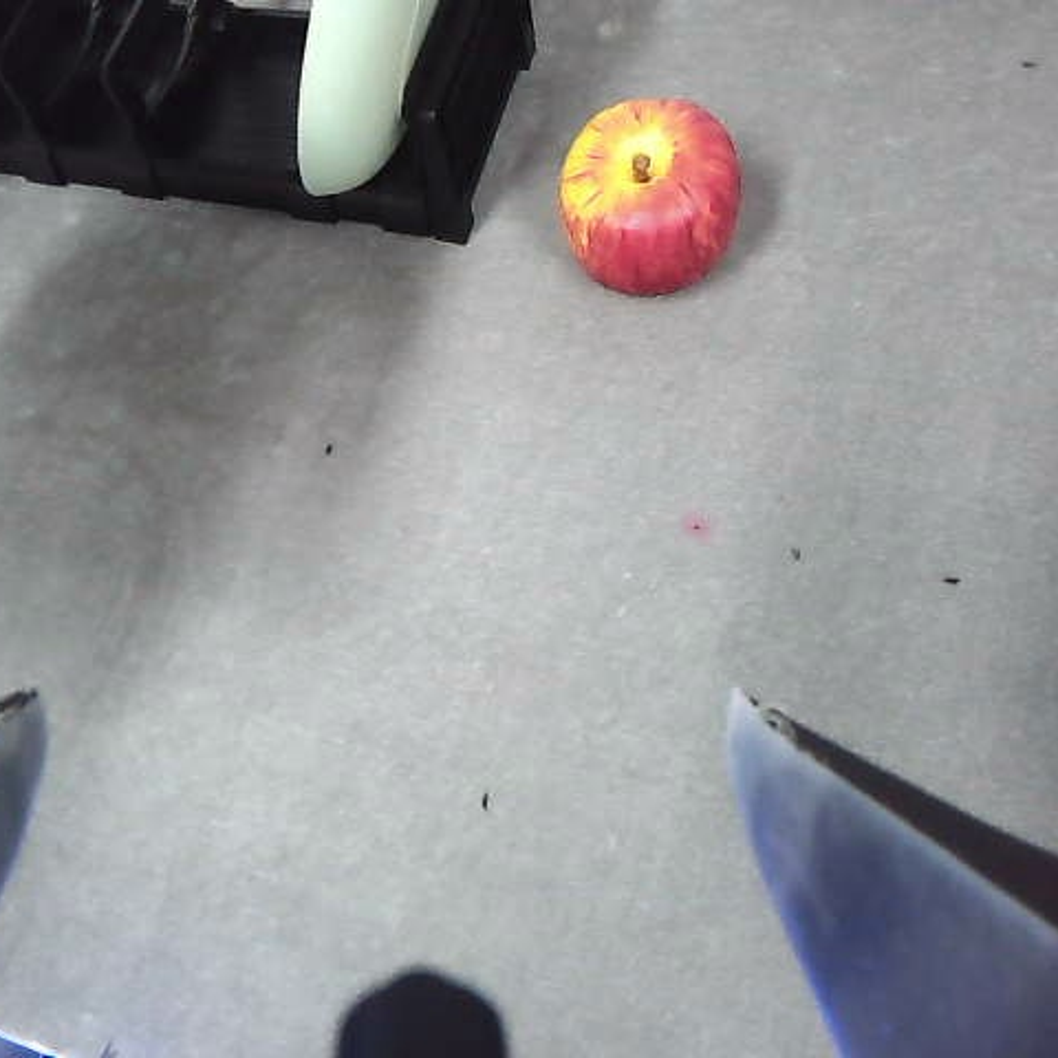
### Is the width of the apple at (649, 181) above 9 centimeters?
no

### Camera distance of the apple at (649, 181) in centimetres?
38 centimeters

